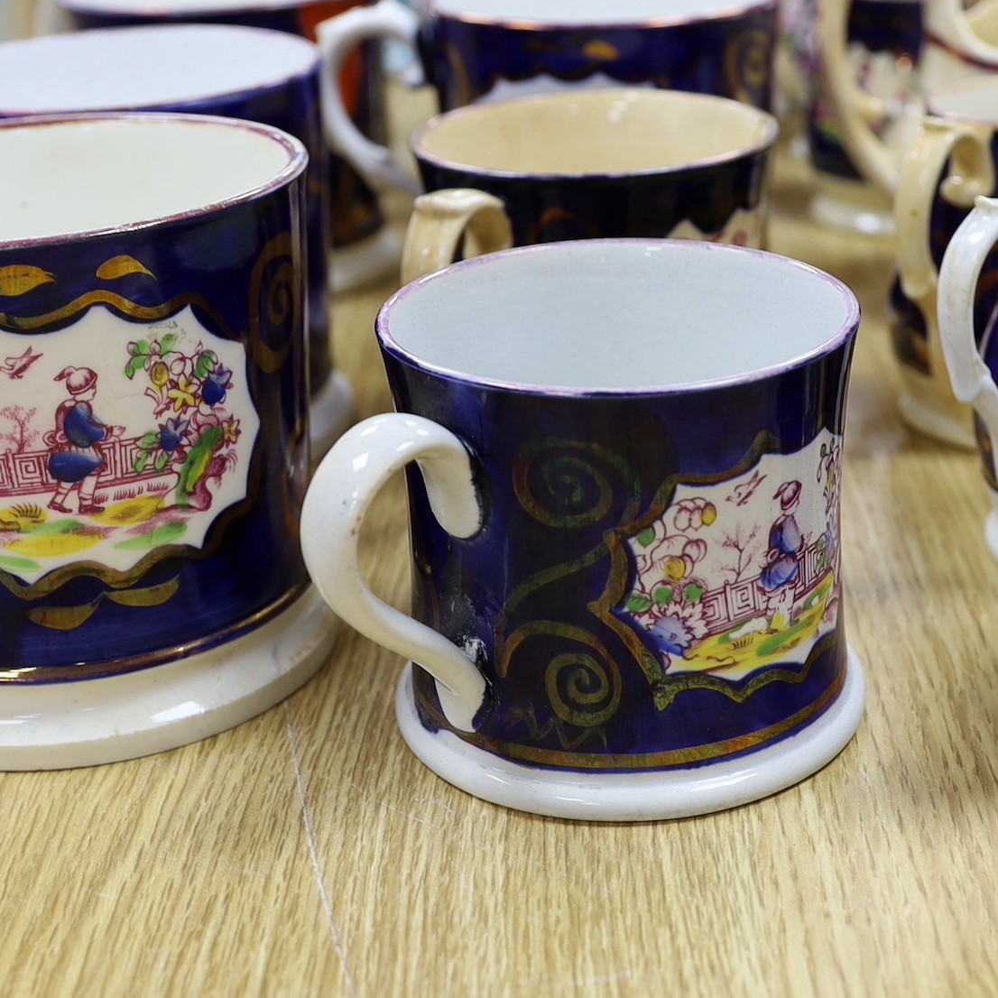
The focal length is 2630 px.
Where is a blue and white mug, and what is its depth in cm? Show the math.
Pixel: (608, 527)
Edges: (596, 245), (626, 817)
Size in pixels = sqrt((626 - 596)**2 + (817 - 245)**2) = 573 px
True size ~ 9.7 cm
Depth = focal length * true size / size in pixels = 2630 * 9.7 / 573 = 44.5 cm
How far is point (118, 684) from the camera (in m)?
0.47
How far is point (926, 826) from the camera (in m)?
0.45
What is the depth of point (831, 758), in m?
0.47
